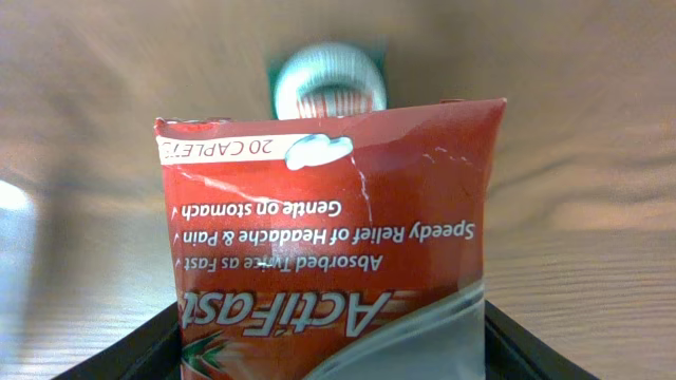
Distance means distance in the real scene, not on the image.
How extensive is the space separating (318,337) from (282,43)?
181mm

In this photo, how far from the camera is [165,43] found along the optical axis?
0.200m

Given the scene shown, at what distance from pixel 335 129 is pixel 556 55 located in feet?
0.696

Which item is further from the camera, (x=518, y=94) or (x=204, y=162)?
(x=518, y=94)

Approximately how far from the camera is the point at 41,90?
19.4 cm

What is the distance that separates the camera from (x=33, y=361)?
0.603 feet

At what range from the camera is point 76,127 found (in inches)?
7.64

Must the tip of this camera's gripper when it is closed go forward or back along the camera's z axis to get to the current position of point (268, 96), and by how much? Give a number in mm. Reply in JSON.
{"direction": "forward", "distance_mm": 106}

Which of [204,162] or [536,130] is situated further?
[536,130]

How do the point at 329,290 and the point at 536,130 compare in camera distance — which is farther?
the point at 536,130

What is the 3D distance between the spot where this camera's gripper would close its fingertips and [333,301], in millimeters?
29

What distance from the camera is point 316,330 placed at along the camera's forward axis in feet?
0.224

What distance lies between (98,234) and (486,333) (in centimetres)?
20.3

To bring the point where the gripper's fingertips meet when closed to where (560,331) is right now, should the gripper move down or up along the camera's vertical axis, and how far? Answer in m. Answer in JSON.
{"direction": "down", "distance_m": 0.050}

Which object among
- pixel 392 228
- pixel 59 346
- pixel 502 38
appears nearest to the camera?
pixel 392 228

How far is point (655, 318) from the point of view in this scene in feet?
0.666

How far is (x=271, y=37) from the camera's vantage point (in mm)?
204

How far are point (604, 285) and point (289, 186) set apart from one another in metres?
0.225

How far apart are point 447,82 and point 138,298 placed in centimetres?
21.8

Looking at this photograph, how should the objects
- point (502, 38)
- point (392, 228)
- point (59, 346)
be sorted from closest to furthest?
point (392, 228) → point (59, 346) → point (502, 38)

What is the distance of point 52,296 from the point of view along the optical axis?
0.187 m

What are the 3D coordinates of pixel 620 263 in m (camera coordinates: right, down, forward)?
(0.172, 0.045, 0.205)

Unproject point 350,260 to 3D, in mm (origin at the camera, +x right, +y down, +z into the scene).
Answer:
(3, 14, 68)

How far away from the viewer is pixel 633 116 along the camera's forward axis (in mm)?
212

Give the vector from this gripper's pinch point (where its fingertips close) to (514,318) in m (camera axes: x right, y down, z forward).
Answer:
(0.105, 0.041, 0.104)

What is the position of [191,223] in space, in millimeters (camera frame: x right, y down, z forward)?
(-29, 7, 69)

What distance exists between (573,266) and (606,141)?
80mm
